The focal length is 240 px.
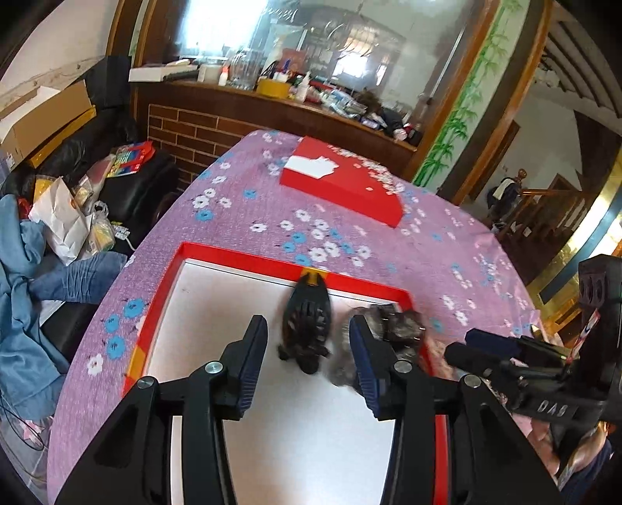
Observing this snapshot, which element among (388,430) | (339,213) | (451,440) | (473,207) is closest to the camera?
(451,440)

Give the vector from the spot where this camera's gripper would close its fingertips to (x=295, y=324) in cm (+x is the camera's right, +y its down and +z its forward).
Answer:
(-1.1, 2.0, 6.6)

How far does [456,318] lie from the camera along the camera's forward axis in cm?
31.6

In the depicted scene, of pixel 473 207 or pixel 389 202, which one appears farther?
pixel 473 207

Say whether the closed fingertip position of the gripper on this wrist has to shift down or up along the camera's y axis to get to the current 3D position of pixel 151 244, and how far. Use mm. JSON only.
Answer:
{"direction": "up", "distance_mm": 52}

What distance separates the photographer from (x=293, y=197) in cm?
38.5

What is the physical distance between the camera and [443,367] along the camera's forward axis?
0.799 feet

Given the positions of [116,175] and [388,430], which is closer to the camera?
[388,430]

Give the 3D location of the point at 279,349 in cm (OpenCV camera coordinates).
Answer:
(-2.6, 7.8, 19.7)

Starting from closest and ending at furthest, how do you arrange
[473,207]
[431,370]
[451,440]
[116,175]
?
[451,440], [431,370], [116,175], [473,207]

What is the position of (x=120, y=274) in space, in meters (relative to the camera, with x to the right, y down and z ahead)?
(-0.197, 0.016, 0.192)

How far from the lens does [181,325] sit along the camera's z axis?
7.12 inches

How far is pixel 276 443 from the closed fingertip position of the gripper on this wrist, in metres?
0.110

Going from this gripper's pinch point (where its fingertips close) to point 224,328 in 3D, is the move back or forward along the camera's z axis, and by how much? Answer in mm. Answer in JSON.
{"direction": "forward", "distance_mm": 64}

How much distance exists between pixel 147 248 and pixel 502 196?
313.3 cm

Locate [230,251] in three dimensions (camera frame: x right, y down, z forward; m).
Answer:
(-0.076, -0.008, 0.222)

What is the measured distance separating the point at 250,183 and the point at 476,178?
2.884ft

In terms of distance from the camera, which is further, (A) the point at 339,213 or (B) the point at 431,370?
(A) the point at 339,213

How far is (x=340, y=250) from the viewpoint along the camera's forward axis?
1.084 feet

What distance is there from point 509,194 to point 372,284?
2954mm

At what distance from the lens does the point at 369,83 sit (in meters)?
0.694

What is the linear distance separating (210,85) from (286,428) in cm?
90.9

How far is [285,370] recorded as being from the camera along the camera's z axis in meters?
0.188

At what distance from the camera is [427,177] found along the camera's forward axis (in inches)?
36.75

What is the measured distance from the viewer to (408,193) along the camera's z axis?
600 millimetres

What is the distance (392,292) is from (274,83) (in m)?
0.715

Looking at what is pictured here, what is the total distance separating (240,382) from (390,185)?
51.2 cm
